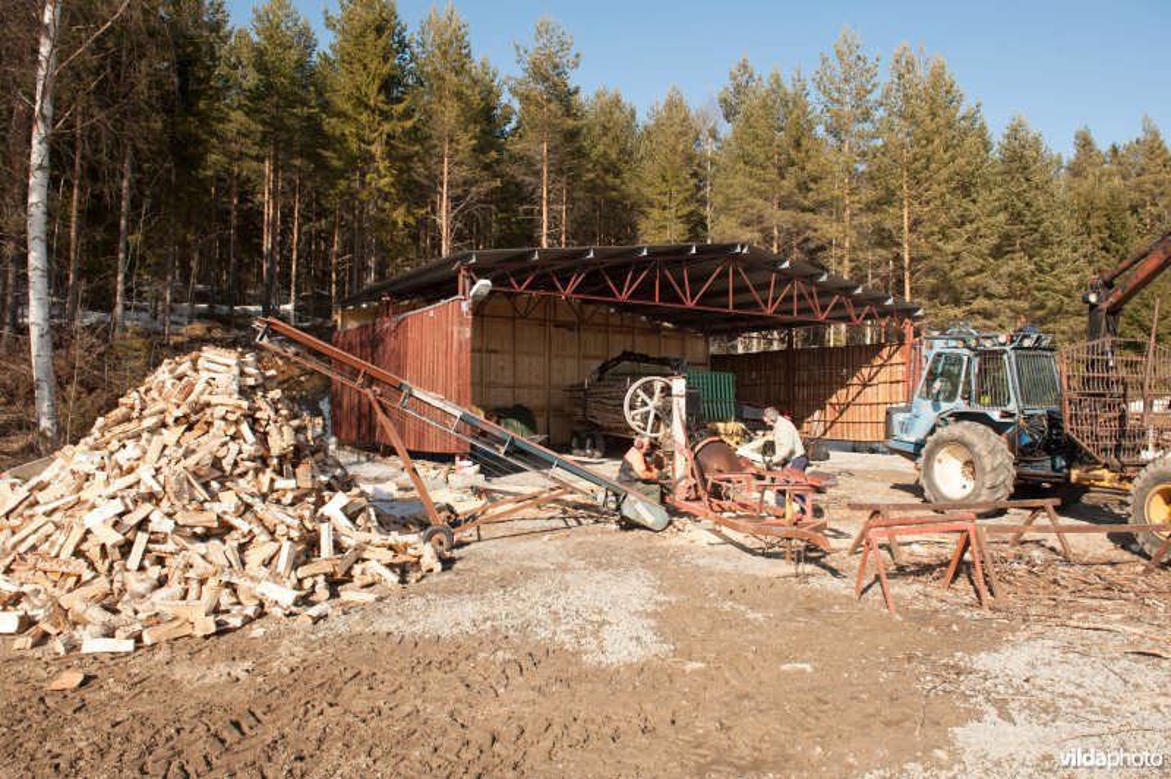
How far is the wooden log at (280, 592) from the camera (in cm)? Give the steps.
Edge pixels: (254, 586), (298, 601)
Actual size ≈ 39.5 cm
Size in the image = √((298 - 254)² + (601 - 586)²) = 46 px
Focal length ≈ 700 px
Depth = focal length × actual size / size in the image = 700 × 39.5 / 46 = 601.1 cm
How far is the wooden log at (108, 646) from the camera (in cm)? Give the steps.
Edge pixels: (81, 645), (135, 645)
Actual size ≈ 40.1 cm
Size in the image = 135 - 81 = 54 px
Depth = focal length × actual size / size in the image = 700 × 40.1 / 54 = 519.8 cm
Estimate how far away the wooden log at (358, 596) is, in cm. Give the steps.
Edge pixels: (339, 596), (381, 597)
Actual size ≈ 37.6 cm
Size in the image = √((381 - 339)² + (597 - 596)²) = 42 px
Depth = focal length × actual size / size in the image = 700 × 37.6 / 42 = 626.7 cm
